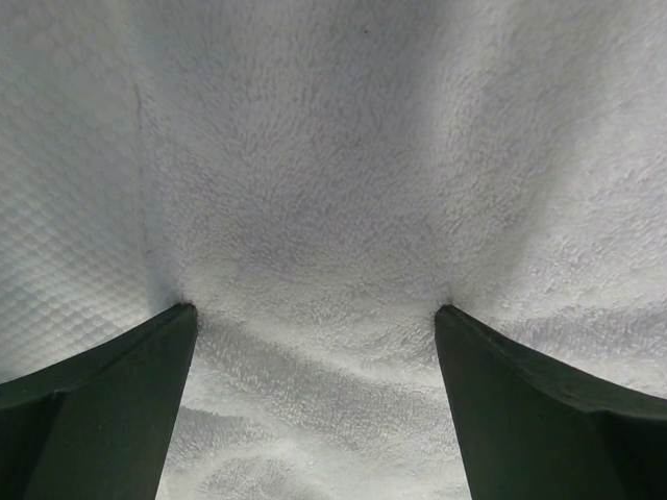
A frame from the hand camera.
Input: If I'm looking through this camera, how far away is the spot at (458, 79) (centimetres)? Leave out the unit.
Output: 10.4
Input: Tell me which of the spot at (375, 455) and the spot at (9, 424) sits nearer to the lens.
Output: spot at (9, 424)
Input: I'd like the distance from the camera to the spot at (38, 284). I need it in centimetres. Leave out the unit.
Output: 14.9
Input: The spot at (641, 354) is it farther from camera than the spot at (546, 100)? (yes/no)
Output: Yes
